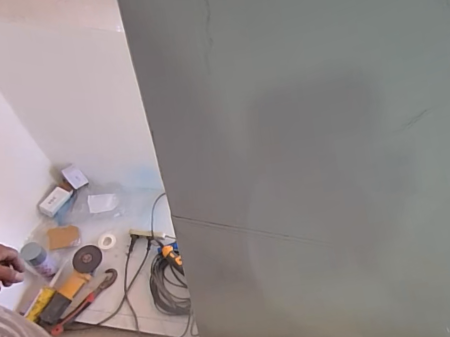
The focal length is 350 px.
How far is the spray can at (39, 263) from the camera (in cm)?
120.7
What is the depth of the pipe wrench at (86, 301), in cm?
125.0
